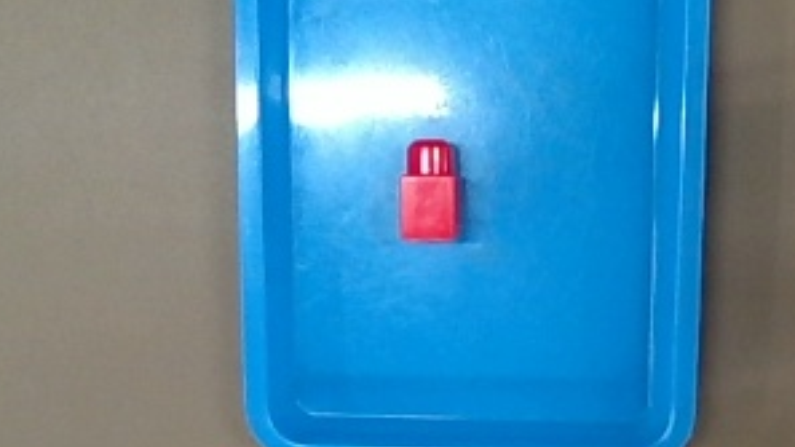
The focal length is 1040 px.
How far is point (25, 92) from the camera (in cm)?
61.7
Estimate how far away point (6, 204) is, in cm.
62.8
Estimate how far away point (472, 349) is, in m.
0.635
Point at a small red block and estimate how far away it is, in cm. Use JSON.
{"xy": [429, 196], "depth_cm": 58.9}
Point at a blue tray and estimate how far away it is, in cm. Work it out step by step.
Pixel: (461, 440)
Edge pixels: (239, 176), (705, 176)
Apparent size = 705 - 239 = 466 px
True size ≈ 26.7 cm
Distance = focal length · true size / apparent size = 1040 · 26.7 / 466 = 59.6 cm
